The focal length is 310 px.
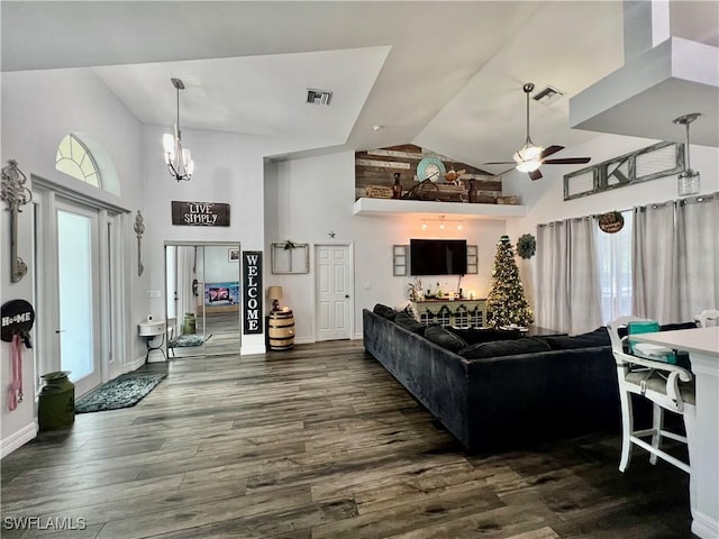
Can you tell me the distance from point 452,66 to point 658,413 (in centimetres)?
401

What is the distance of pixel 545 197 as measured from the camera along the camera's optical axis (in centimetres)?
649

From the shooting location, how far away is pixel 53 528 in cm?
178

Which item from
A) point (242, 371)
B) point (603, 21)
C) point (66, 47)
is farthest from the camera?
point (242, 371)

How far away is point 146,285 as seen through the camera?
5020 millimetres

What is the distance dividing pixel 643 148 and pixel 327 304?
5864 millimetres

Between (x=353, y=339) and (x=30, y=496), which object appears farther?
(x=353, y=339)

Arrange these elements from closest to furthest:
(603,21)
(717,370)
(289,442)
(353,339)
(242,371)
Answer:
(717,370), (289,442), (603,21), (242,371), (353,339)

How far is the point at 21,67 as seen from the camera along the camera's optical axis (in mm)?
2107

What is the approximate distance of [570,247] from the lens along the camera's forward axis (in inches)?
231

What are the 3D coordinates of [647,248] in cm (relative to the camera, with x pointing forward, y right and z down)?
(456, 421, -30)

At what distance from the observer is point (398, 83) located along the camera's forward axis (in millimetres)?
3928

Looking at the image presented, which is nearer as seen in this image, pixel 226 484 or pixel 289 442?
pixel 226 484

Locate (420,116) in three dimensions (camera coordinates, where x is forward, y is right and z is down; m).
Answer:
(5.34, 1.05, -2.62)

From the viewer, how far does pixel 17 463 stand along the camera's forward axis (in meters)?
2.37

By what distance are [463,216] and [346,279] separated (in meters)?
2.88

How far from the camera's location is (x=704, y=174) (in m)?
3.97

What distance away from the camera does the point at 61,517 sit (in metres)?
1.86

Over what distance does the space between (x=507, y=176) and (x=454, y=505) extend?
7.27m

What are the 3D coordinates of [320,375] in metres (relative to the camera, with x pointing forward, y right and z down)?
(4.27, -0.53, 1.45)

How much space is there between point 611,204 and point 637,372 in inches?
167

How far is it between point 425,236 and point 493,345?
4.76 m

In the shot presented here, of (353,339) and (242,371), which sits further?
(353,339)
